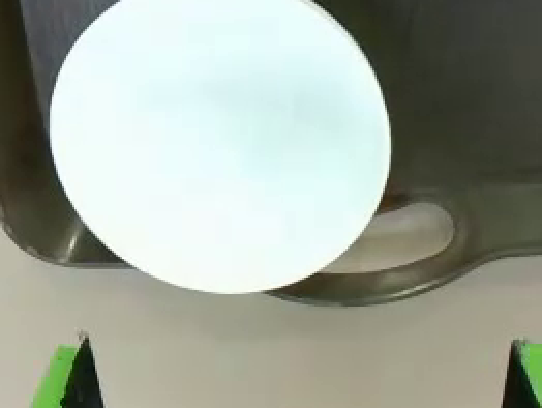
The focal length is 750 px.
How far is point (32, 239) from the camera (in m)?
0.297
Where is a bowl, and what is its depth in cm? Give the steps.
Pixel: (220, 135)
Edge pixels: (66, 55), (375, 210)
Size in the image = sqrt((375 - 66)^2 + (210 - 55)^2) = 346 px
True size ≈ 11.2 cm
Depth = focal length * true size / size in the image = 750 * 11.2 / 346 = 24.3 cm
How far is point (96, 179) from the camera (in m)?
0.247
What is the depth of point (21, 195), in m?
0.296
